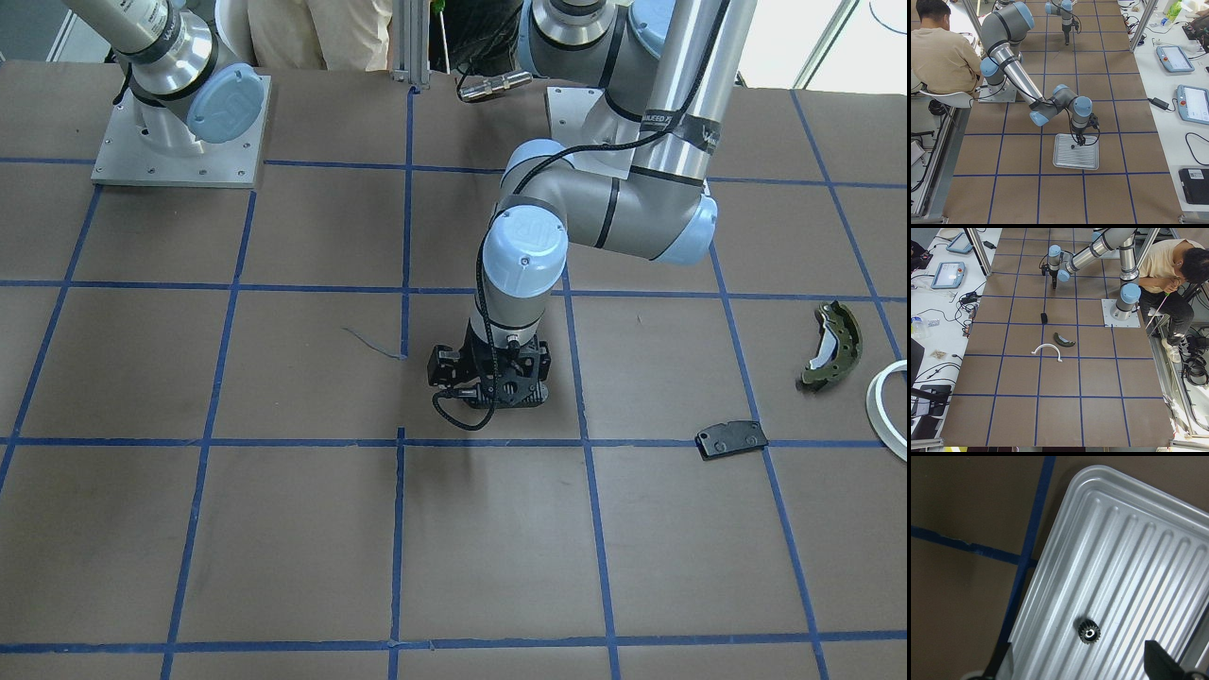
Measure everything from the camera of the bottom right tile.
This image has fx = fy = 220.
the spot at (919, 506) range from camera - 19.5 cm.
camera-to-ribbed metal tray at (1051, 573) distance - 21.3 cm.
depth at the spot at (970, 505) - 19.8 cm.
viewer distance to the spot at (925, 464) - 18.9 cm.
camera range to the spot at (1059, 467) - 19.8 cm.
the ribbed metal tray at (1051, 573) ↔ the spot at (1058, 555) distance - 1.9 cm.
camera depth of the spot at (1058, 555) - 21.1 cm.
